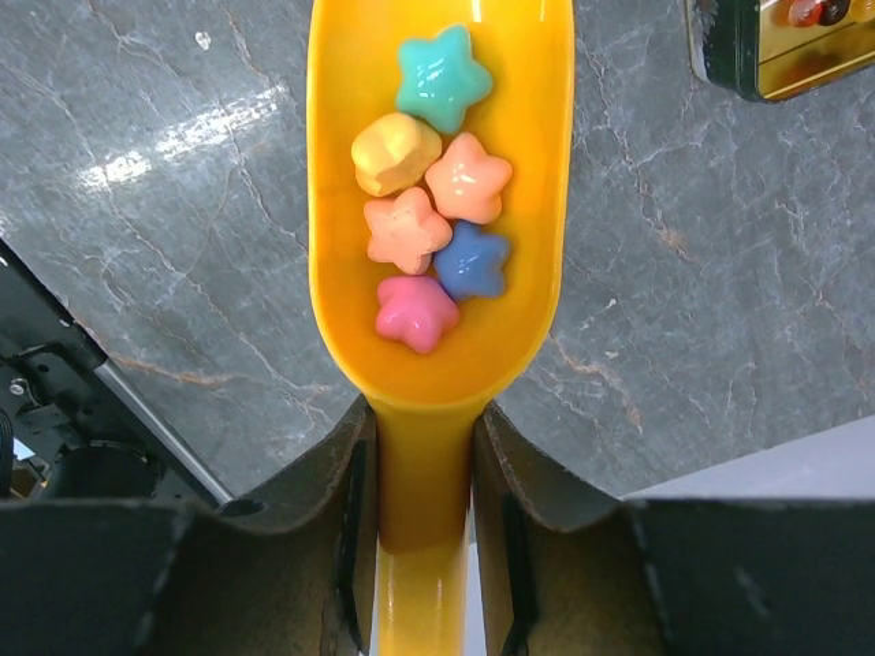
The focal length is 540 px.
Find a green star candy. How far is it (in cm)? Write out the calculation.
Pixel: (445, 81)
Endpoints: (417, 40), (460, 125)
Apparent span = √((460 - 417)² + (125 - 40)²) = 95 px
Actual span ≈ 2.0 cm
Depth = focal length · actual span / apparent span = 540 · 2.0 / 95 = 11.4 cm
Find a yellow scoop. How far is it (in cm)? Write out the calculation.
Pixel: (427, 399)
Endpoints: (319, 327), (547, 327)
Apparent span = 547 - 319 = 228 px
Actual span ≈ 5.2 cm
Depth = focal length · actual span / apparent span = 540 · 5.2 / 228 = 12.3 cm
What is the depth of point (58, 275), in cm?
30.3
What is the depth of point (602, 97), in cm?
29.0
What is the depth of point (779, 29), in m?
0.28
